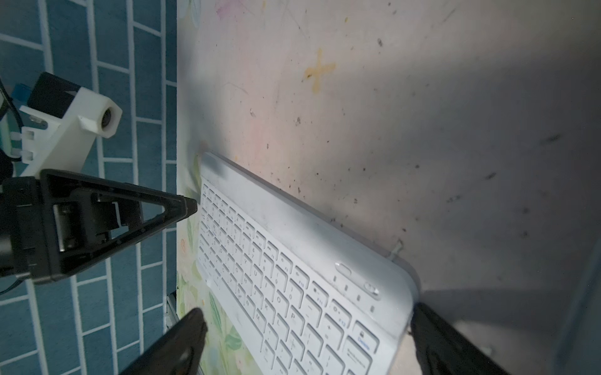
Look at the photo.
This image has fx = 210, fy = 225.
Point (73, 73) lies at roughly 275 mm from the camera.
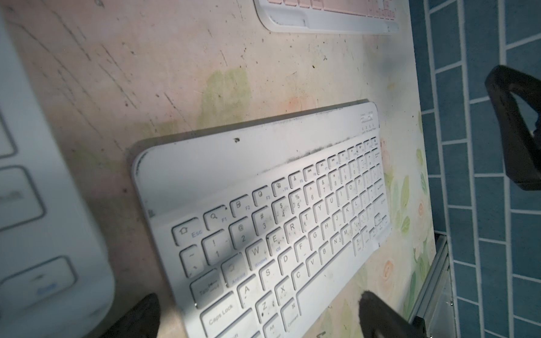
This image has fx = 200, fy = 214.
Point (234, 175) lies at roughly 118 mm from the camera.
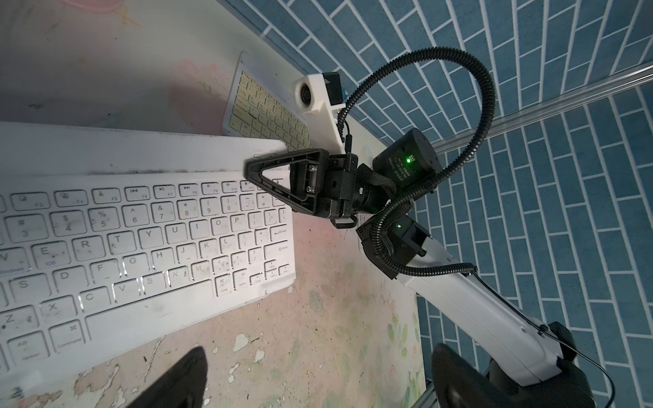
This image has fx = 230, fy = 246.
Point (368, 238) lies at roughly 272 mm from the camera.
